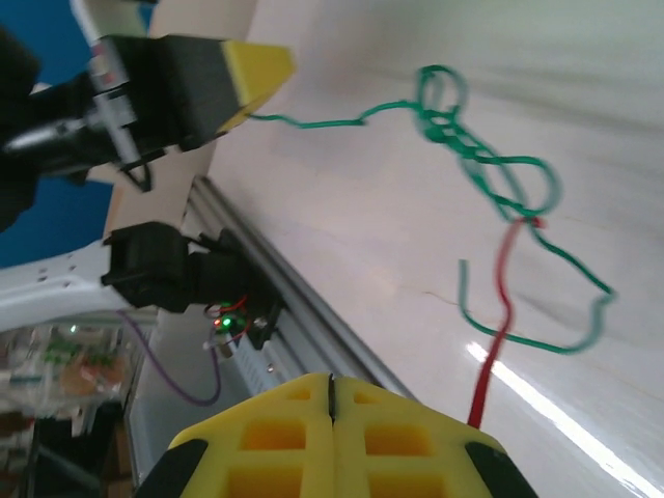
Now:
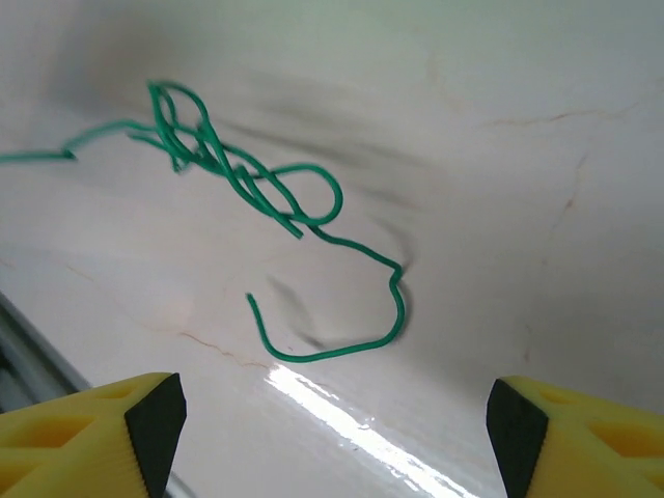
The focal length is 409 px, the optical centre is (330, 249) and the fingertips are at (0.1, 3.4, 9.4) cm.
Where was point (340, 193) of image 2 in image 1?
[561, 190]
